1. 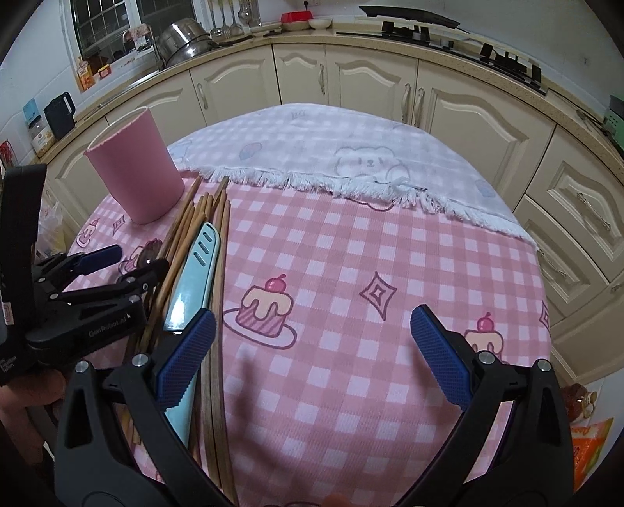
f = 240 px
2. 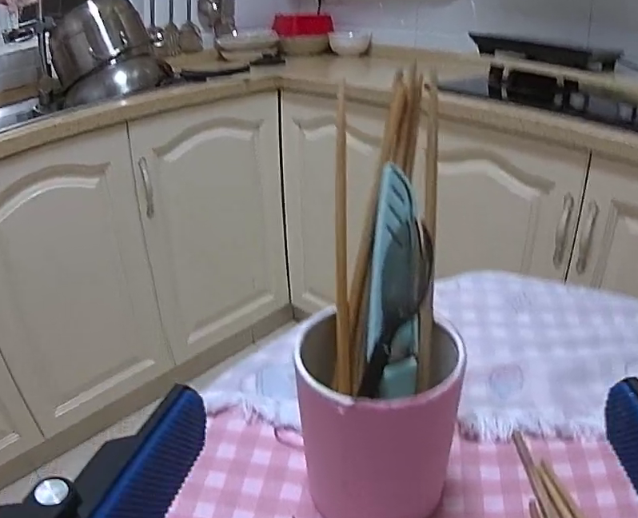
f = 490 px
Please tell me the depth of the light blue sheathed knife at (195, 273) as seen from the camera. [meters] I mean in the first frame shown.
about 0.161 m
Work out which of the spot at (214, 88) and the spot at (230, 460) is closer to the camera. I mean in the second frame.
the spot at (230, 460)
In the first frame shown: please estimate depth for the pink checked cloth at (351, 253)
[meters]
about 0.175 m
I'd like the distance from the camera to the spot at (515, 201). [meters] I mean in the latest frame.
about 0.862 m
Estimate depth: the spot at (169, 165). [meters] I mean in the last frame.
about 1.079 m
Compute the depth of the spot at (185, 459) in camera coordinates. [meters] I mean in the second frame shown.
about 0.105 m
